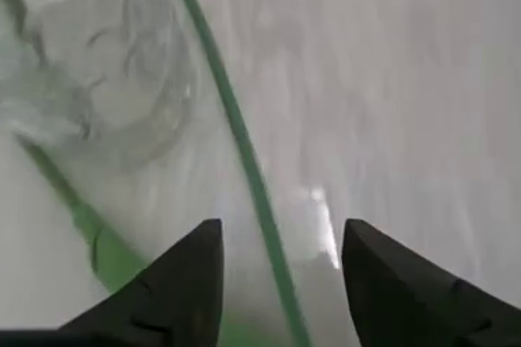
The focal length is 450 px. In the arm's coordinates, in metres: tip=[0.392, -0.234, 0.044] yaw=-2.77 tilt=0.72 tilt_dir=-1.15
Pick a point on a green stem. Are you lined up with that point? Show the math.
Green stem: at (243, 150)
Going straight down, the gripper lands at: (280, 265)
Error right in the image ≈ -0.011 m
Error up in the image ≈ 0.040 m
Image right, in the arm's axes = (cos(yaw), sin(yaw)) = (cos(-2.77), sin(-2.77)) = (-0.932, -0.363)
Image up, in the arm's axes = (-sin(yaw), cos(yaw)) = (0.363, -0.932)
Move = error right × image right + error up × image up = -0.011 × (-0.932, -0.363) + 0.040 × (0.363, -0.932) = (0.025, -0.033) m
New position = tip + move = (0.392, -0.234) + (0.025, -0.033) = (0.417, -0.267) m
Distance to move = √(0.025² + (-0.033)²) = 0.041 m
Lined up (within 0.02 m)? 0.041 ≥ 0.02, so no
